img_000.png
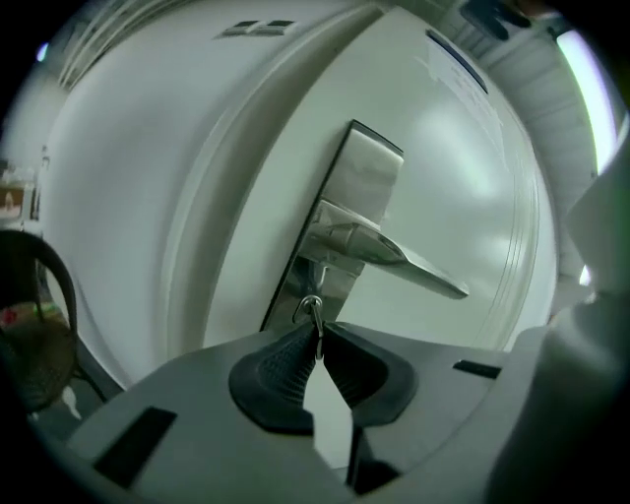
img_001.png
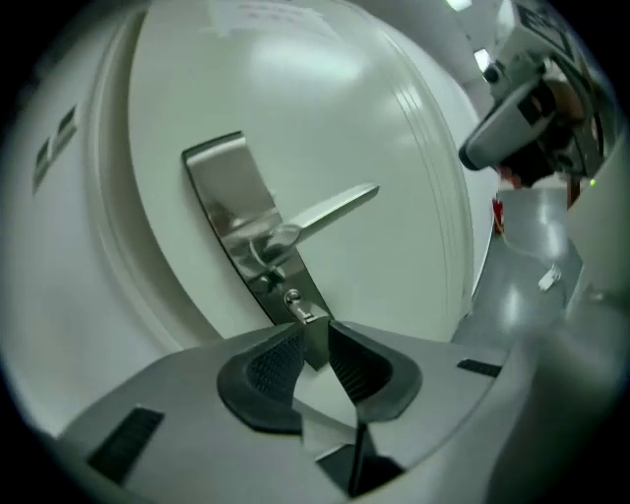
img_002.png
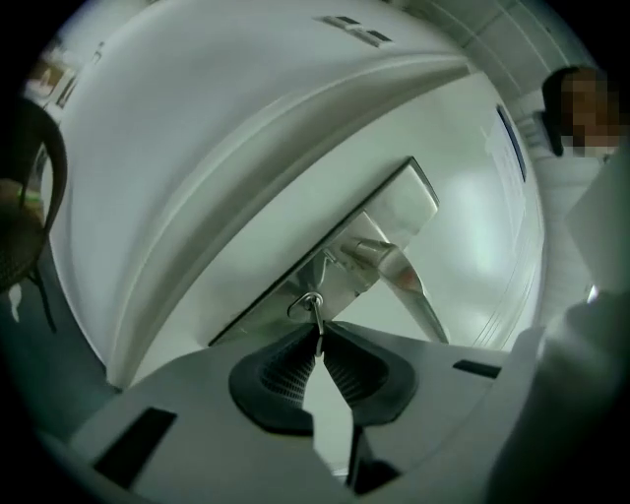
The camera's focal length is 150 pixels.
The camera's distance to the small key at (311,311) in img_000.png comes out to fourteen centimetres.
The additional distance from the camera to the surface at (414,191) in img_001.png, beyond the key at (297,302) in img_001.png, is fourteen centimetres.
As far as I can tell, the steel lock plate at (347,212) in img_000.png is thirteen centimetres from the camera.
